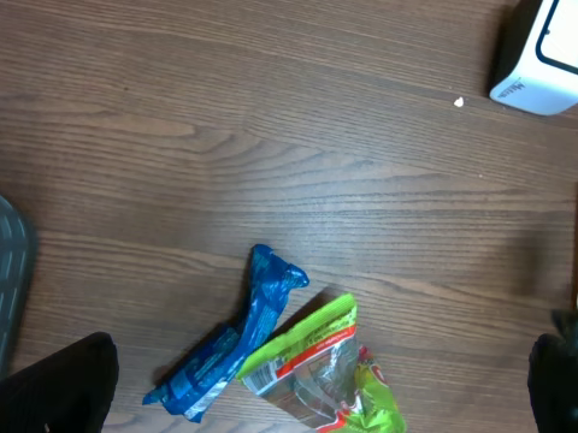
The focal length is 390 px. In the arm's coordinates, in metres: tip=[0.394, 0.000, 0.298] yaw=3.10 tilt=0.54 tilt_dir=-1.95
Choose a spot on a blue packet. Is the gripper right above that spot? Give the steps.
Blue packet: pixel (190, 389)
Spot straight below the gripper: (259, 267)
Offset right in the picture ≈ -0.059 m
Offset up in the picture ≈ -0.107 m
Picture right, in the arm's axes = (cos(yaw), sin(yaw)) = (cos(3.10), sin(3.10)) = (-0.999, 0.042)
Picture up, in the arm's axes = (-sin(yaw), cos(yaw)) = (-0.042, -0.999)
Move = offset right · picture right + offset up · picture up = -0.059 · (-0.999, 0.042) + (-0.107) · (-0.042, -0.999) = (0.063, 0.104) m
Goal = tip + move = (0.394, 0.000) + (0.063, 0.104) = (0.457, 0.104) m
Length of the move = √(0.063² + 0.104²) = 0.122 m
Lined up (within 0.02 m)? 0.122 ≥ 0.02, so no
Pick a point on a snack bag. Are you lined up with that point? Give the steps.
Snack bag: pixel (311, 372)
Spot straight below the gripper: (259, 267)
Offset right in the picture ≈ 0.046 m
Offset up in the picture ≈ -0.091 m
Picture right, in the arm's axes = (cos(yaw), sin(yaw)) = (cos(3.10), sin(3.10)) = (-0.999, 0.042)
Picture up, in the arm's axes = (-sin(yaw), cos(yaw)) = (-0.042, -0.999)
Move = offset right · picture right + offset up · picture up = 0.046 · (-0.999, 0.042) + (-0.091) · (-0.042, -0.999) = (-0.042, 0.093) m
Goal = tip + move = (0.394, 0.000) + (-0.042, 0.093) = (0.352, 0.093) m
Length of the move = √((-0.042)² + 0.093²) = 0.102 m
Lined up (within 0.02 m)? 0.102 ≥ 0.02, so no
